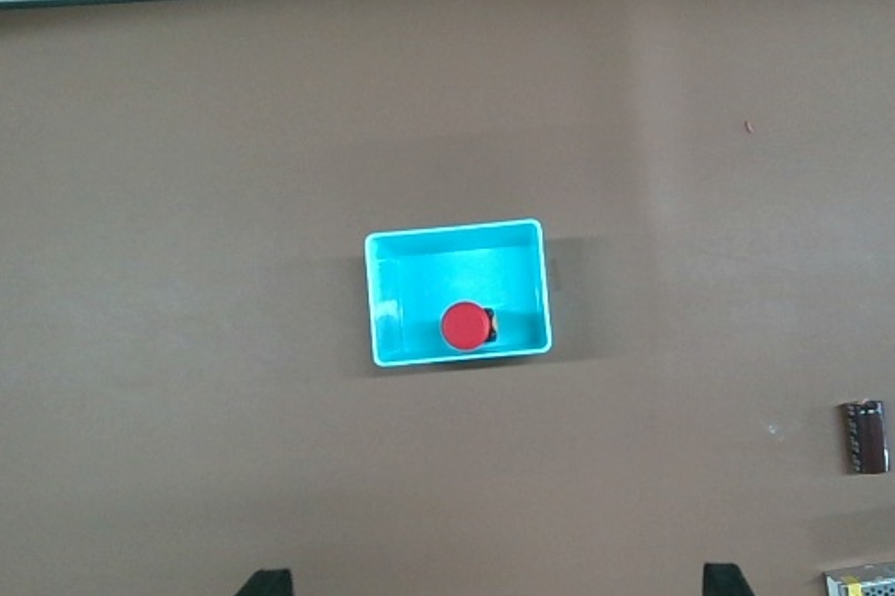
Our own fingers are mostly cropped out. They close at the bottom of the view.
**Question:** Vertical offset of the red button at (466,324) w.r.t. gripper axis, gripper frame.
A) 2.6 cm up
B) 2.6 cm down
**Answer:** A

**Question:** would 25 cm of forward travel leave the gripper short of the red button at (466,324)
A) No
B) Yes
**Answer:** B

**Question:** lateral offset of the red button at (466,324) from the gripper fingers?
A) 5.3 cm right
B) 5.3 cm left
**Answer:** B

